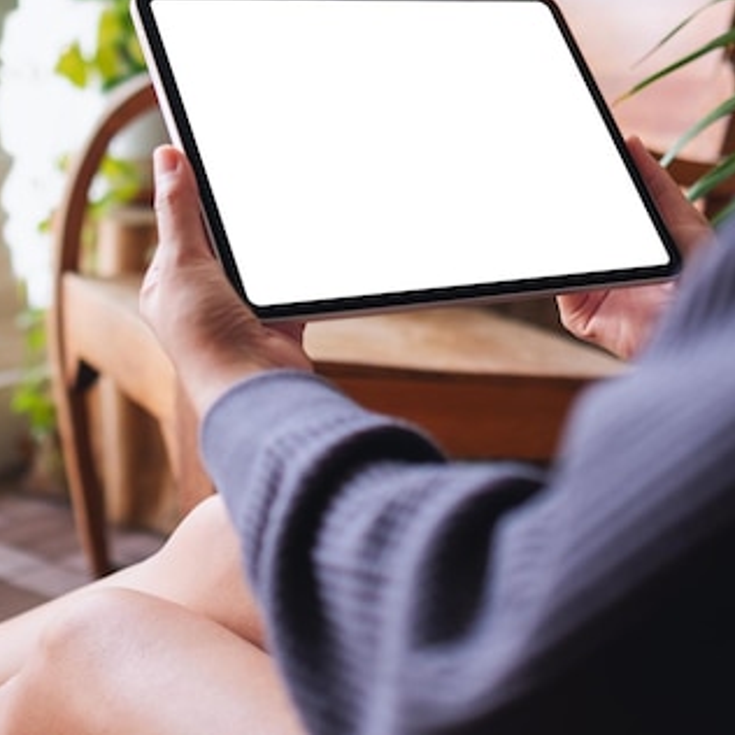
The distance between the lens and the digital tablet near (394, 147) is 125.4 cm.
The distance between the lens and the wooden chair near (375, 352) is 168.0 cm.
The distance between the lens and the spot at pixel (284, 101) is 124.3 cm.
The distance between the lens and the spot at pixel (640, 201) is 128.1 cm.
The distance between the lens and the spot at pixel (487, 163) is 127.1 cm.
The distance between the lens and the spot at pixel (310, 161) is 123.2 cm.
